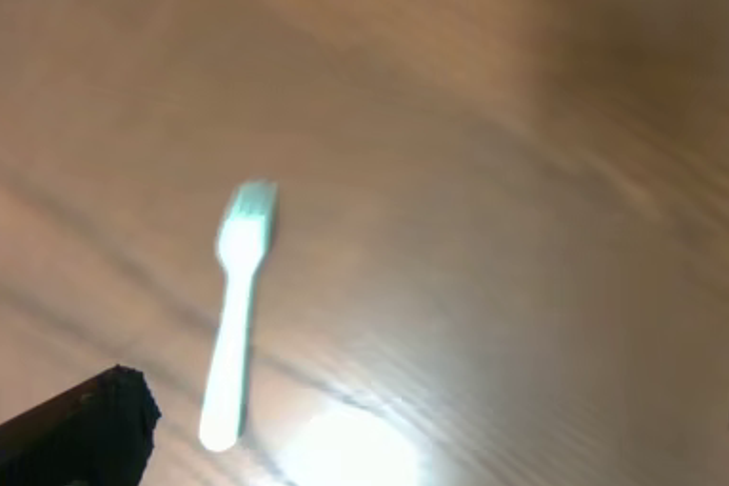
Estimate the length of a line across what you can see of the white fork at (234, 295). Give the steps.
True size ≈ 16.2 cm
Opposite edges: (212, 450), (252, 181)
Size in the image = √((252 − 212)² + (450 − 181)²) = 272 px
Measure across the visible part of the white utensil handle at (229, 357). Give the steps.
True size ≈ 10.2 cm
Opposite edges: (217, 449), (241, 278)
Size in the image = √((241 − 217)² + (449 − 278)²) = 173 px
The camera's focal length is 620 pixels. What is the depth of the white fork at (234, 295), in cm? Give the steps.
Depth = focal length × true size ÷ size in the image = 620 × 16.2 ÷ 272 = 36.9 cm
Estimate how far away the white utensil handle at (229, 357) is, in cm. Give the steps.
Depth = focal length × true size ÷ size in the image = 620 × 10.2 ÷ 173 = 36.6 cm
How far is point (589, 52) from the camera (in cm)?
37.3
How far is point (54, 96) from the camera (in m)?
0.40
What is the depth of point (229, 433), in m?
0.36
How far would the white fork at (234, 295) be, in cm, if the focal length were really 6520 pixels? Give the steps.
Depth = focal length × true size ÷ size in the image = 6520 × 16.2 ÷ 272 = 388.3 cm
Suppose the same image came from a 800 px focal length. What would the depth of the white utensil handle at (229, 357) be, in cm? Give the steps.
Depth = focal length × true size ÷ size in the image = 800 × 10.2 ÷ 173 = 47.2 cm
